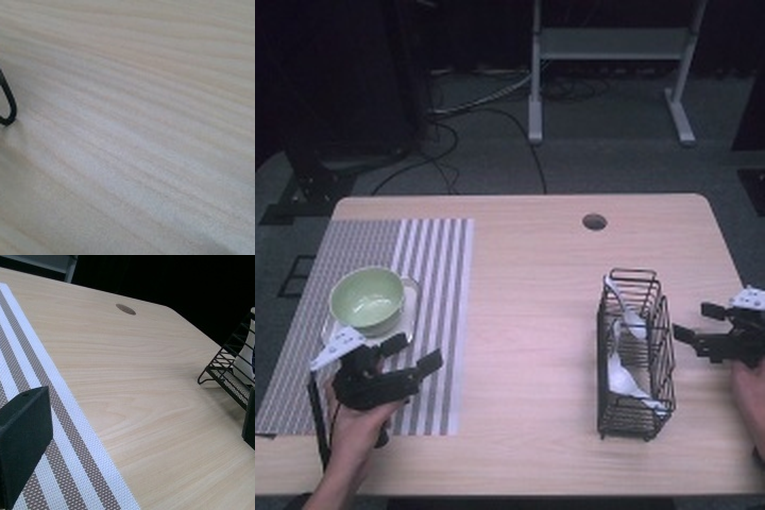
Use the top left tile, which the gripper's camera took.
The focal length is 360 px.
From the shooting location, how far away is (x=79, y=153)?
0.147 m

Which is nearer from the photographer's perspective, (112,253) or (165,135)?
(112,253)

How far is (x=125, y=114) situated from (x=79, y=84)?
30 mm

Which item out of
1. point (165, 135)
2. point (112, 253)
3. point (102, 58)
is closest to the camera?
point (112, 253)

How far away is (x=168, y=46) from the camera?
0.615 feet

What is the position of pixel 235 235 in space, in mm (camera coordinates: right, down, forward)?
(35, 35, 123)

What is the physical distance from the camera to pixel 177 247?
0.398 ft

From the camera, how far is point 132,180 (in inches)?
5.44

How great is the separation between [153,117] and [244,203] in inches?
1.97

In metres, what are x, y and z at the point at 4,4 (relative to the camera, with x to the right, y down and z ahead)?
(-0.083, -0.083, 0.228)

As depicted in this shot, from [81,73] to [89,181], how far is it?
6.3 centimetres

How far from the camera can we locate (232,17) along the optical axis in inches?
7.86

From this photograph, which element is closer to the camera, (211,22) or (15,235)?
(15,235)

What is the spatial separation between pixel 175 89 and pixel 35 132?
0.066 m

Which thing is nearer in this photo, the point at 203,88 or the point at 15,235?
the point at 15,235

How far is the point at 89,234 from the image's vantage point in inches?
4.94

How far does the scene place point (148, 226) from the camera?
0.126m

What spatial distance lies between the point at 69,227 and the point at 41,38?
11.7cm

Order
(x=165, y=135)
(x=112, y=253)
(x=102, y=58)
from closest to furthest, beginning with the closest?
(x=112, y=253) < (x=165, y=135) < (x=102, y=58)

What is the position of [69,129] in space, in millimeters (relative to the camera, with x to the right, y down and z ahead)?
(-26, 1, 156)

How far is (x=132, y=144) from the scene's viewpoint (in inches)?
5.86

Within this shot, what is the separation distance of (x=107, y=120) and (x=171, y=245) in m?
0.060

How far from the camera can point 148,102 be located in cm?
16.3
